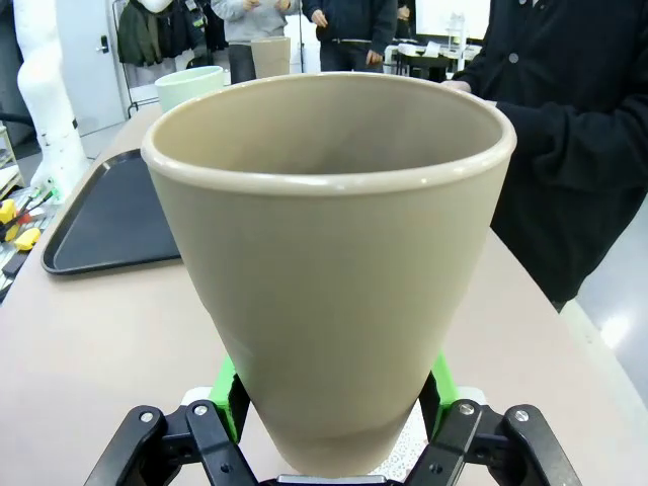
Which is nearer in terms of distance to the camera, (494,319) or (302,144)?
(302,144)

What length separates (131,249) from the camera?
15.11 inches

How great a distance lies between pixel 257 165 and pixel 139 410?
0.267ft

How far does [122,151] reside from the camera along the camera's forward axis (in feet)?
2.108

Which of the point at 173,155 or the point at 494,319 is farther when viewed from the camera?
the point at 494,319

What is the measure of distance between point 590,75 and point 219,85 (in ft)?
1.601

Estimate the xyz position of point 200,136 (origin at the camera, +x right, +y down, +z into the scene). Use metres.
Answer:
(-0.033, -0.032, 0.090)

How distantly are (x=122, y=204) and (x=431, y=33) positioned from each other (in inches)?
117.13

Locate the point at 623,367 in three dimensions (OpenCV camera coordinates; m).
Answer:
(1.276, 0.476, 1.153)

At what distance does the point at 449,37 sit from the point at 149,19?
115.51 inches

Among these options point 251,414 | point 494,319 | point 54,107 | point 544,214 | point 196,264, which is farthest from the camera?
point 54,107

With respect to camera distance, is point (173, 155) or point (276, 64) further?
point (276, 64)

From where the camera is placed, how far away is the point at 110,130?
138.66 inches

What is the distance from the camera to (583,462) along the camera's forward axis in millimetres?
186

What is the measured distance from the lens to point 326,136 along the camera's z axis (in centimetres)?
11.2

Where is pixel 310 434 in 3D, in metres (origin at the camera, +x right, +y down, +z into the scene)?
(-0.005, 0.054, 0.103)

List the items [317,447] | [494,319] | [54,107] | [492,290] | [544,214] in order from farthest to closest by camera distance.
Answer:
[54,107]
[544,214]
[492,290]
[494,319]
[317,447]

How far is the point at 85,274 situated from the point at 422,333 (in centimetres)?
40.3

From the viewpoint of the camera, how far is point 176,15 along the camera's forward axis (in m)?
2.990

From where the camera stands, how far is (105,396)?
0.242m

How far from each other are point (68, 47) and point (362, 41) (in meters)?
3.422

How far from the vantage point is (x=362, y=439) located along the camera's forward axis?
0.352 feet

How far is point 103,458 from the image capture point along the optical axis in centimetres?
7.0
